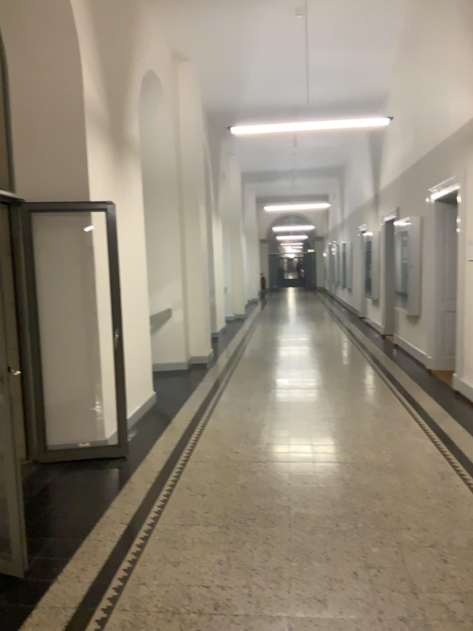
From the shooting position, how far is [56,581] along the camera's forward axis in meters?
2.64

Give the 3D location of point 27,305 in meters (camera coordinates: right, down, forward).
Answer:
(-1.68, -0.02, 4.22)

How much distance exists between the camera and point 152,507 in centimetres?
340

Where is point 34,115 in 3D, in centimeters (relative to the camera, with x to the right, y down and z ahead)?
(-161, -155, 420)

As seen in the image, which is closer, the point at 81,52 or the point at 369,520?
the point at 369,520

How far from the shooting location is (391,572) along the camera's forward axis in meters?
2.62

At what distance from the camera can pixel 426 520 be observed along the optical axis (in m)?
3.13

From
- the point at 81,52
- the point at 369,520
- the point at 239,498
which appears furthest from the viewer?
the point at 81,52

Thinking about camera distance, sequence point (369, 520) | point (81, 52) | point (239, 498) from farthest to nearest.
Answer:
point (81, 52)
point (239, 498)
point (369, 520)

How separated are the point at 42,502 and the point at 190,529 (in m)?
1.10

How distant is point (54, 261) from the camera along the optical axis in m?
4.34

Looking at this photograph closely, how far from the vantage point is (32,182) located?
4.25 m

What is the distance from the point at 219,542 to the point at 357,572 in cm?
77

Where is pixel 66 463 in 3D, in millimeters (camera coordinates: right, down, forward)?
(-1342, 1229, 4156)

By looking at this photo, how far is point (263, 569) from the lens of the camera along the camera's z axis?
2.69 meters

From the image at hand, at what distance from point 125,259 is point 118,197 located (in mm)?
577

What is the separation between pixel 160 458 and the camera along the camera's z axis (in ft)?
13.7

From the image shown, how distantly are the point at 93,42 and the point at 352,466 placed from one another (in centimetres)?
408

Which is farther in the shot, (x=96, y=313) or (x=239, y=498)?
(x=96, y=313)

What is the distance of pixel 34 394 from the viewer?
435 centimetres

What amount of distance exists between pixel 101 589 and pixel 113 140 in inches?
144

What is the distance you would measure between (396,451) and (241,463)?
49.7 inches

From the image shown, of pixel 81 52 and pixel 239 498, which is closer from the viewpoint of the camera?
pixel 239 498
